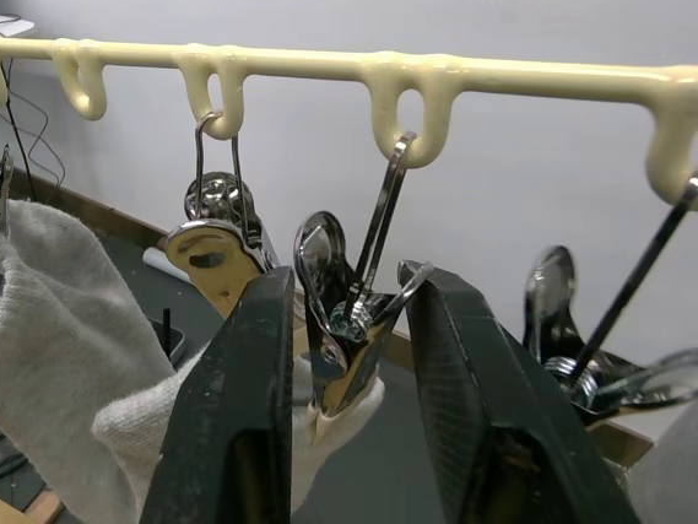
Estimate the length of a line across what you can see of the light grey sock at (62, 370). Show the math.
Actual size: about 7.5 cm
Edge pixels: (3, 431), (133, 299)
Apparent size = sqrt((133 - 3)^2 + (431 - 299)^2) = 185 px
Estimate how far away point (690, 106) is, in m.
0.083
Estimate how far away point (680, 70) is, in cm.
8.3
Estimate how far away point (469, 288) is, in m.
0.084
